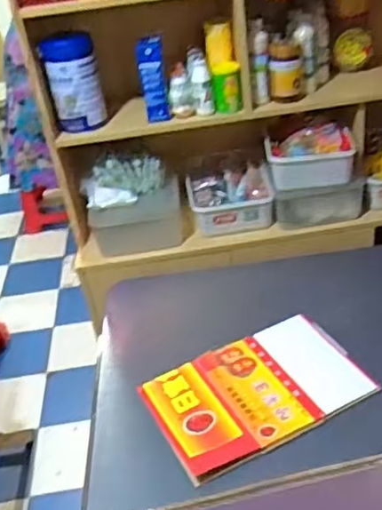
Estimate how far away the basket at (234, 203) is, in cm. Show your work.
Edges: (187, 197), (273, 197)
Real size ≈ 25.0 cm
Size in the image = 273 − 187 = 86 px
Focal length ≈ 600 px
Distance from the camera = focal length × real size ÷ size in the image = 600 × 25.0 ÷ 86 = 174.4 cm
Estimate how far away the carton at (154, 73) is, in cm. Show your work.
Edges: (147, 35), (157, 122)
Real size ≈ 22.4 cm
Size in the image = √((157 − 147)² + (122 − 35)²) = 88 px
Distance from the camera = focal length × real size ÷ size in the image = 600 × 22.4 ÷ 88 = 152.7 cm
